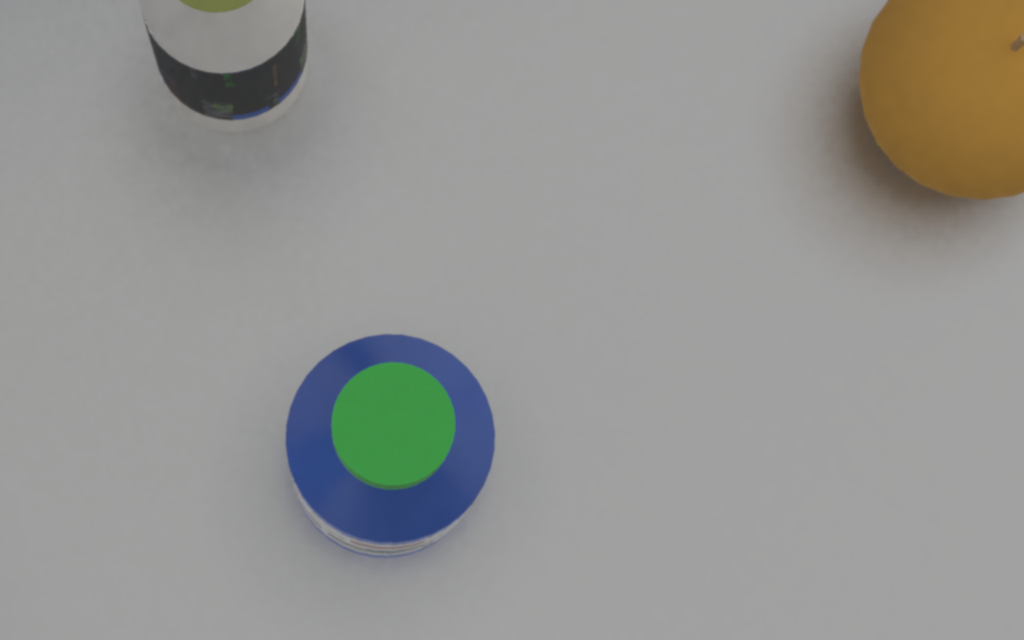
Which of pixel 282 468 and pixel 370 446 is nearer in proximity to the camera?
pixel 370 446

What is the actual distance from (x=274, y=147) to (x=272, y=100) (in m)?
0.025

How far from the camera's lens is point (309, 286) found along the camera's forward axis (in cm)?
68.6

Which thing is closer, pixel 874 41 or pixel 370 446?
pixel 370 446

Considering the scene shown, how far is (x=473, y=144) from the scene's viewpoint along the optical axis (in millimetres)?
696

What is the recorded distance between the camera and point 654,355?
2.265ft

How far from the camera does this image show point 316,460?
0.592m

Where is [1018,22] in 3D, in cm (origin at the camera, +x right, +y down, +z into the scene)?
(13.9, -8.1, 64.6)

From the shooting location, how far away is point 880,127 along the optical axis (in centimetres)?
66.8

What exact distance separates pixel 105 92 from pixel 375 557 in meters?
0.157

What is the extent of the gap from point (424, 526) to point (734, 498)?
123 mm

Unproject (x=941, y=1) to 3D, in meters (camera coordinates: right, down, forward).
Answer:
(0.119, -0.088, 0.652)

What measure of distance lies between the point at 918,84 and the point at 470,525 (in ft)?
0.583

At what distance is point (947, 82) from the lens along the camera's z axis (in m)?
0.647

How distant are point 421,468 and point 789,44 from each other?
8.23 inches

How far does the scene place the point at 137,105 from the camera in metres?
0.690

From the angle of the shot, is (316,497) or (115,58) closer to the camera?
(316,497)

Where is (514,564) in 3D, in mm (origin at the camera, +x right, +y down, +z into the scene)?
(1, 70, 678)

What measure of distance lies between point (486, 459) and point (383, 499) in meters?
0.031

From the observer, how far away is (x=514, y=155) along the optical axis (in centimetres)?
69.6

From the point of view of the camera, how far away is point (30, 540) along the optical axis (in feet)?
2.196
